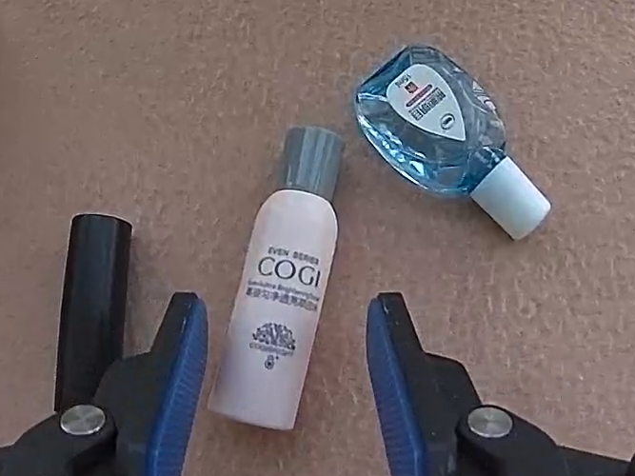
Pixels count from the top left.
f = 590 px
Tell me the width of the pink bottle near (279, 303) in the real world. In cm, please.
1.9 cm
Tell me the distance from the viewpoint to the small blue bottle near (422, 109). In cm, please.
13.9 cm
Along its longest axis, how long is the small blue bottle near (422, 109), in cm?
5.5 cm
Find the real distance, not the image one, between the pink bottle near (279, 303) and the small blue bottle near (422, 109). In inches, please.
2.2 in
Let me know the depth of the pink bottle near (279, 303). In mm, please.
125 mm
